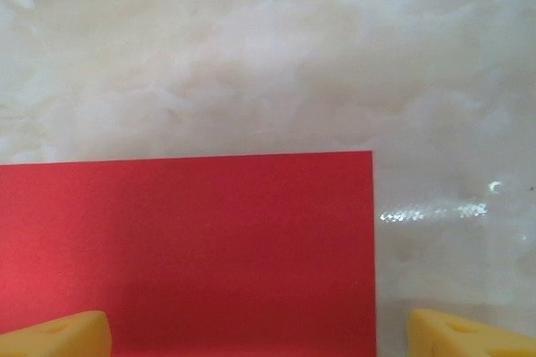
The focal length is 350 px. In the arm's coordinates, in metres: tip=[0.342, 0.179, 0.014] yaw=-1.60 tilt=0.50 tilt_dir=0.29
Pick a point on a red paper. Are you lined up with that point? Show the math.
Red paper: at (228, 265)
Where the gripper would land: (259, 322)
Offset right in the image ≈ -0.008 m
Offset up in the image ≈ 0.016 m
Image right, in the arm's axes = (cos(yaw), sin(yaw)) = (cos(-1.60), sin(-1.60)) = (-0.029, -1.000)
Image up, in the arm's axes = (-sin(yaw), cos(yaw)) = (1.000, -0.029)
Move = offset right × image right + offset up × image up = -0.008 × (-0.029, -1.000) + 0.016 × (1.000, -0.029) = (0.016, 0.008) m
New position = tip + move = (0.342, 0.179) + (0.016, 0.008) = (0.358, 0.187) m
Distance to move = √(0.016² + 0.008²) = 0.018 m
Lined up (within 0.02 m)? 0.018 < 0.02, so yes
